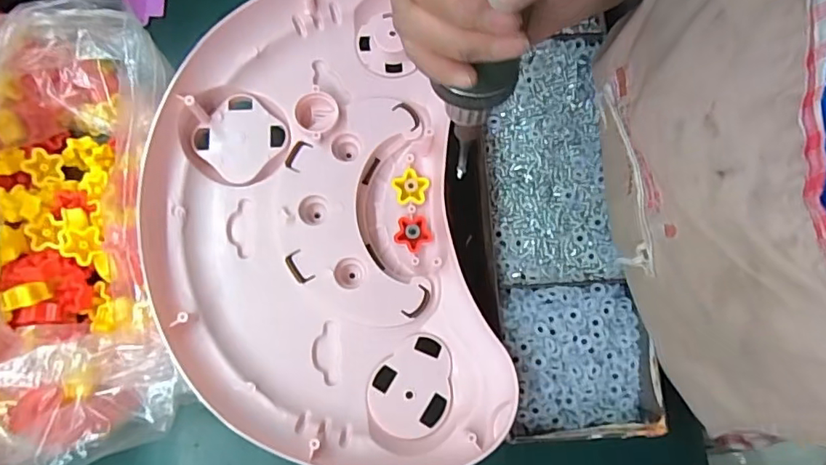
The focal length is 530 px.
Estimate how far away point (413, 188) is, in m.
0.383
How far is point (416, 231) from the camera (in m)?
0.374
